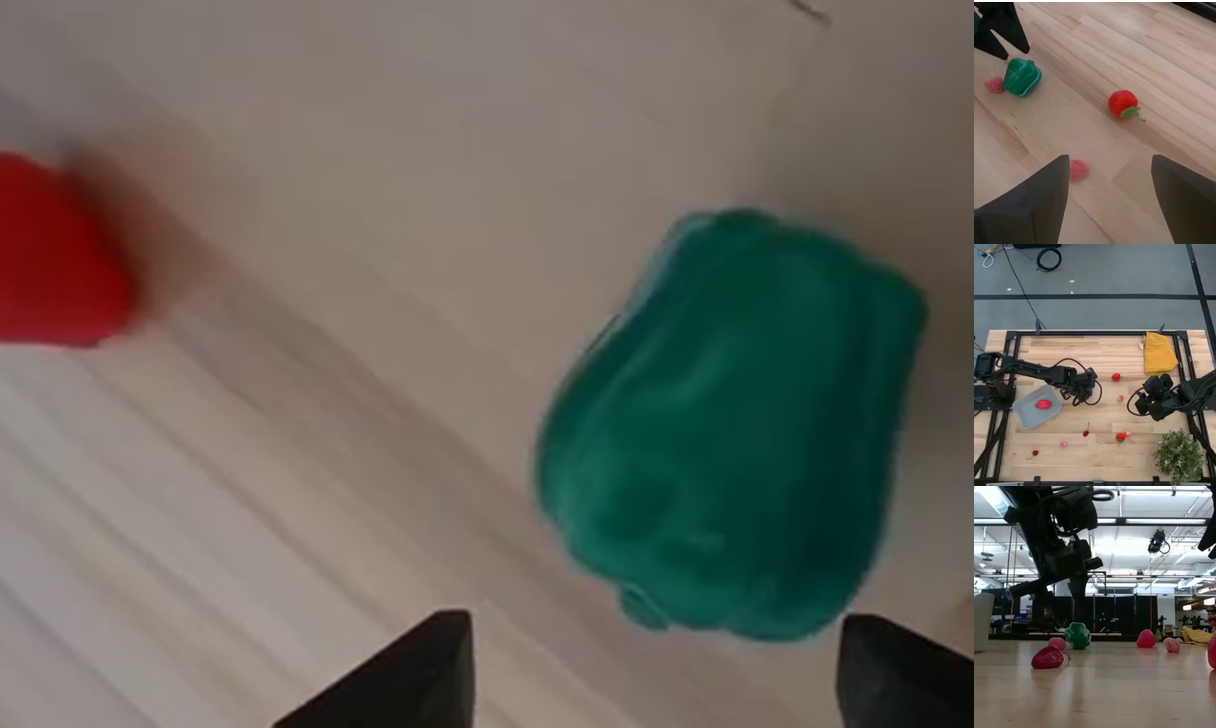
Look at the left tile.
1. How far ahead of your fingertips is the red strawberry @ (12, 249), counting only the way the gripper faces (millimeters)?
89mm.
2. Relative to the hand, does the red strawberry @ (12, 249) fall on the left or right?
Left, judging by the image.
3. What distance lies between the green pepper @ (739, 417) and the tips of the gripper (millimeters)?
roughly 29mm
